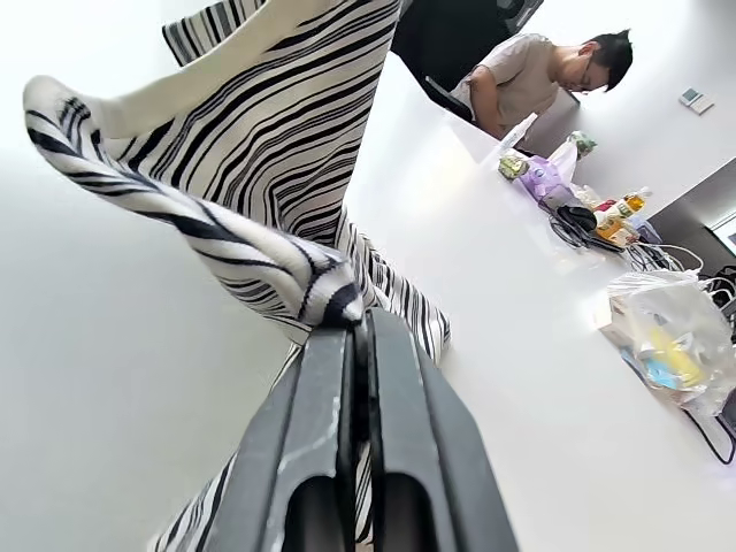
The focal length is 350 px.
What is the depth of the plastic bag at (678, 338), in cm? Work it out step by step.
Actual size ~ 26.0 cm
Edges: (653, 272), (708, 415)
Size in the image = sqrt((708 - 653)**2 + (415 - 272)**2) = 153 px
Distance from the camera = focal length * actual size / size in the image = 350 * 26.0 / 153 = 59.5 cm
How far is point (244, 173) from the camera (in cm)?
13.6
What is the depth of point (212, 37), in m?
0.131
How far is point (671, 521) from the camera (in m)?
0.361
